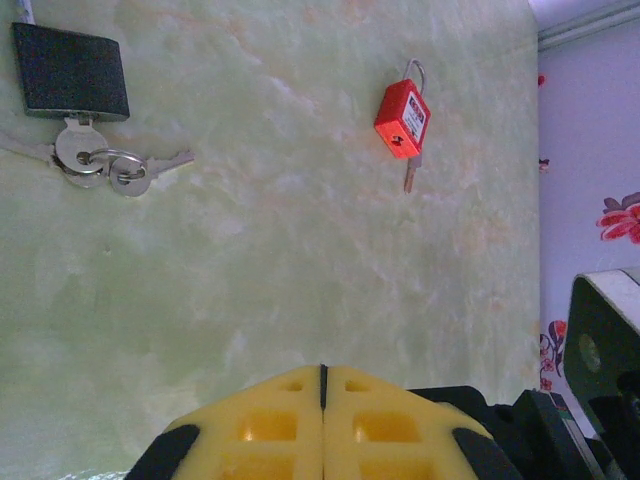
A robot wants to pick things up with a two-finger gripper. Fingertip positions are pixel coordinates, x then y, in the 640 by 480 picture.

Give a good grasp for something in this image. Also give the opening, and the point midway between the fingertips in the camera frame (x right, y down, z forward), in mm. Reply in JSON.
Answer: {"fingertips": [[369, 109], [412, 161]], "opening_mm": 66, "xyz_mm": [56, -78, 301]}

